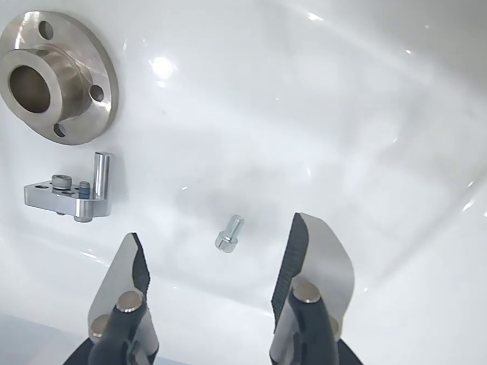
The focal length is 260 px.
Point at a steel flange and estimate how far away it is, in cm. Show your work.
Pixel: (57, 78)
Edge pixels: (6, 25), (108, 128)
Apparent size = √((108 − 6)² + (128 − 25)²) = 145 px
Real size ≈ 6.3 cm
Distance from the camera = focal length × real size / apparent size = 260 × 6.3 / 145 = 11.3 cm
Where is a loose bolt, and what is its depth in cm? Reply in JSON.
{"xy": [228, 234], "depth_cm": 16.6}
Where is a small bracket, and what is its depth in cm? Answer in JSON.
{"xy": [71, 193], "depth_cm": 15.0}
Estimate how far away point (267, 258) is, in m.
0.178
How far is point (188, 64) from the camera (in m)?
0.116
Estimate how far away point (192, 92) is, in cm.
12.3
